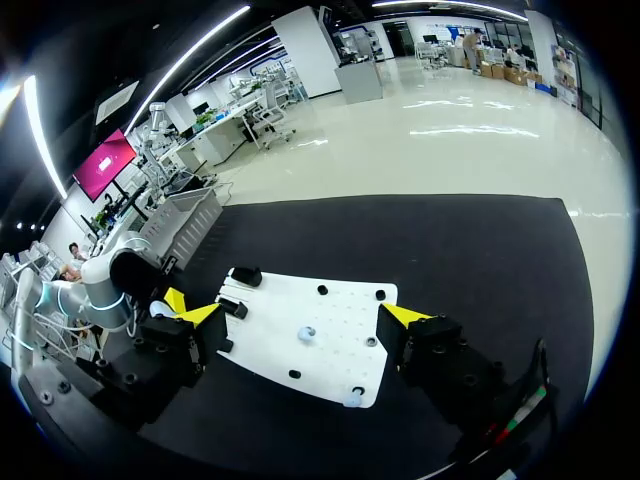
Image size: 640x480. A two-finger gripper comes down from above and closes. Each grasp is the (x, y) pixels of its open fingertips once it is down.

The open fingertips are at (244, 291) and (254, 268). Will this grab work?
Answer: Yes

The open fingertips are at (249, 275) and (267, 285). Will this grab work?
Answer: No

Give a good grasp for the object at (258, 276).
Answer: [[249, 296], [258, 264]]

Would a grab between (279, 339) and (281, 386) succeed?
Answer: No

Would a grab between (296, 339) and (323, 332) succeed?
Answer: Yes

